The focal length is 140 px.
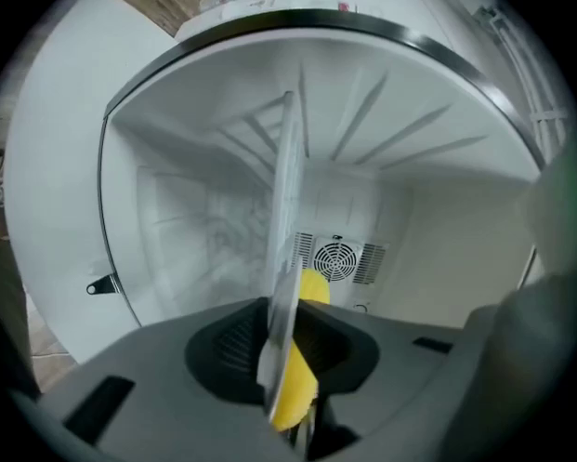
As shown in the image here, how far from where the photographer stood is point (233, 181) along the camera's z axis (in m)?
0.254

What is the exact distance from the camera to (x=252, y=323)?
8.1 cm

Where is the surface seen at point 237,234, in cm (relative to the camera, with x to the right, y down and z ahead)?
(-10.7, 0.8, 28.4)

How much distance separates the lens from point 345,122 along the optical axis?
89 millimetres

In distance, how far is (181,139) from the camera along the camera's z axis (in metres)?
0.123

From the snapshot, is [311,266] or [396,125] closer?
[396,125]

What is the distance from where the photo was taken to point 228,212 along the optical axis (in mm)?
273

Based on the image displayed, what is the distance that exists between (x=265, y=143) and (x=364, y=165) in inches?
5.83

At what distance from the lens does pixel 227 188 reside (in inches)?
10.14

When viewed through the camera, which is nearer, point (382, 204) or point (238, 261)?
point (382, 204)

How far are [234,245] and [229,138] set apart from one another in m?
0.212

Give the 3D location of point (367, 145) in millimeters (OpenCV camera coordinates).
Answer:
(81, -87, 119)

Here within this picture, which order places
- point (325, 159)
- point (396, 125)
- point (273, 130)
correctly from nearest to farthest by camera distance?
point (396, 125) < point (273, 130) < point (325, 159)

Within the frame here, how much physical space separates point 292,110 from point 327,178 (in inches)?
6.89

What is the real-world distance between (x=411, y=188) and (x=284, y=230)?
0.834 feet

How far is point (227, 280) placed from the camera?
1.032ft

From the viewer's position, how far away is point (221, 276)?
0.310 meters
